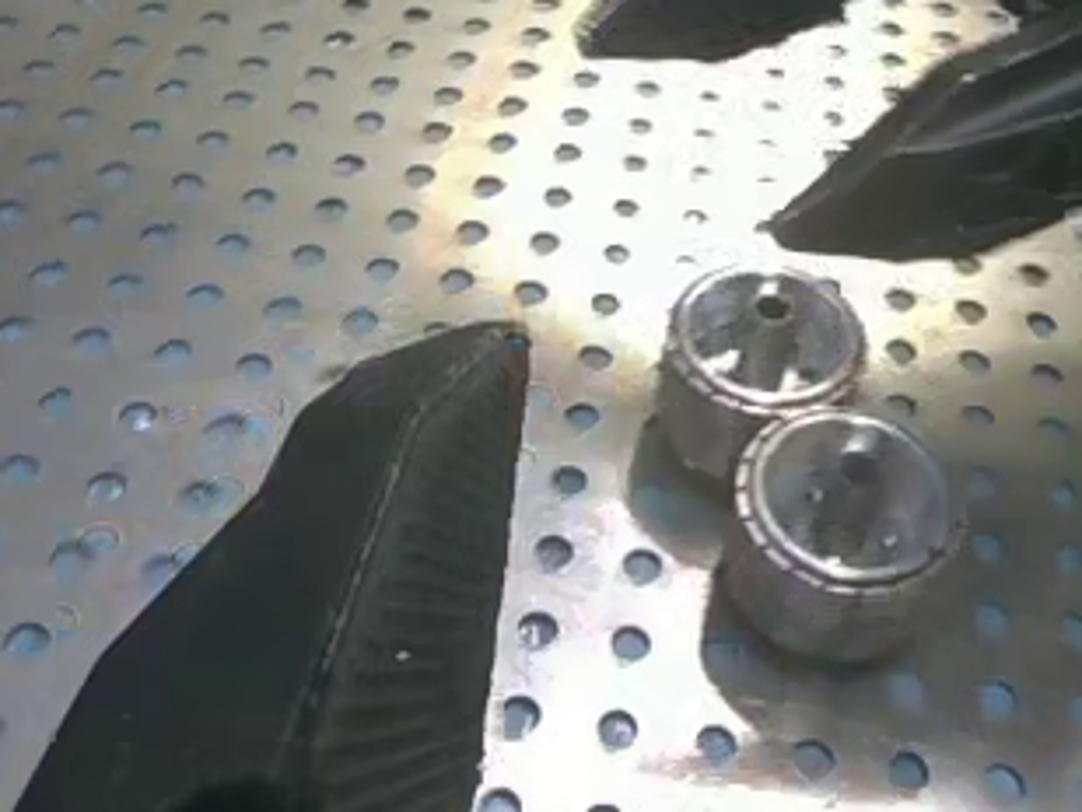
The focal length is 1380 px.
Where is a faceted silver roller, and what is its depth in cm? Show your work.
Position in the image: (765, 344)
Endpoints: (660, 418), (836, 291)
Size in the image = √((836 - 660)² + (418 - 291)²) = 217 px
Actual size ≈ 4.1 cm
Distance = focal length · actual size / size in the image = 1380 · 4.1 / 217 = 26.1 cm
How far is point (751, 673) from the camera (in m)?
0.215
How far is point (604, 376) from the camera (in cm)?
25.6
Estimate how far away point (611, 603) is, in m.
0.220
